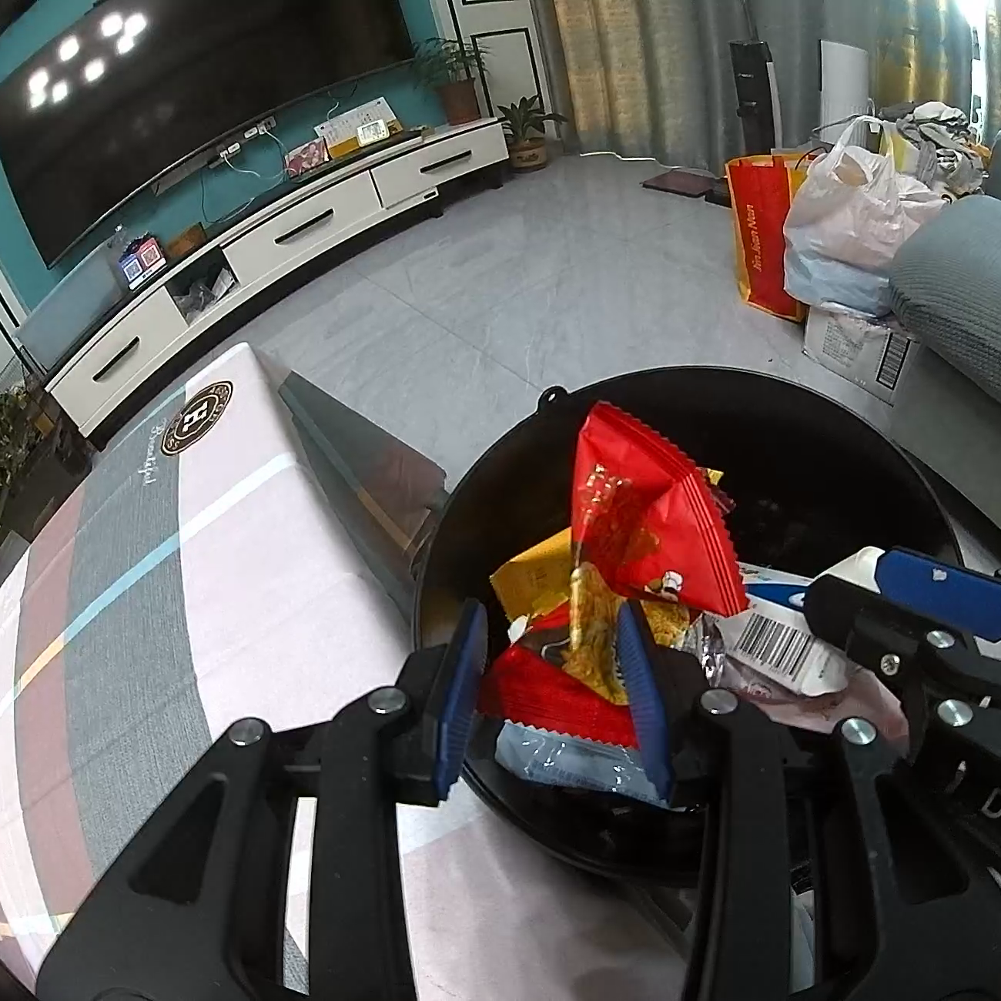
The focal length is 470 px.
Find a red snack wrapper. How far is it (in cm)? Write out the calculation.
Location: (645, 516)
Opposite edges: (647, 598), (677, 447)
Apparent span = sqrt((677 - 647)**2 + (598 - 447)**2) = 154 px
Real span ~ 3.9 cm
Distance = focal length * real span / apparent span = 470 * 3.9 / 154 = 11.9 cm
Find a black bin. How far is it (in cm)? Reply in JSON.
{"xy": [821, 488], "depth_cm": 22.2}
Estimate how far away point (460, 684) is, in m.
0.086
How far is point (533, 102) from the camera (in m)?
1.736
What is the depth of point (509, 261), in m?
1.264
